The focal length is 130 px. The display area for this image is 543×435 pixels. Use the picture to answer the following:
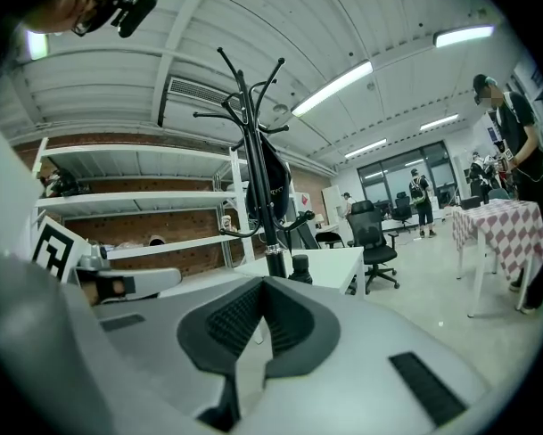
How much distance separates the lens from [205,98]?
3.785 feet

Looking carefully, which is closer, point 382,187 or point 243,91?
point 243,91

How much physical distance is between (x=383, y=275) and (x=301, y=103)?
2449 mm

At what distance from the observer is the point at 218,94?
119.4 centimetres

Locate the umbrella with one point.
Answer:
(300,266)

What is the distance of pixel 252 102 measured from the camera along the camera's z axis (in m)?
0.399

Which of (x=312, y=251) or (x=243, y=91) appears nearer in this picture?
(x=243, y=91)

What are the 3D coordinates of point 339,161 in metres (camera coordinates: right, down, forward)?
(2.475, -2.006, 4.390)

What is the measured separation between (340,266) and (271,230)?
21.02 inches

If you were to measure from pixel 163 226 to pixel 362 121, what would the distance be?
4205mm

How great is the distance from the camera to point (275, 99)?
1.622 metres

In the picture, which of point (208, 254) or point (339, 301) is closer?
point (339, 301)

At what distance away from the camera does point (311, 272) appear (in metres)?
0.687

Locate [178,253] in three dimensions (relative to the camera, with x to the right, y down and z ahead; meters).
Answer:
(-1.121, 0.448, 1.408)

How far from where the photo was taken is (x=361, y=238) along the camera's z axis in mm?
1745

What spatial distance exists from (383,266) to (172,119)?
366.6 cm

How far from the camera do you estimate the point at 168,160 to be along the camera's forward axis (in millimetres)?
1087

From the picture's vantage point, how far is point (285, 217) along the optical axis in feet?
6.791
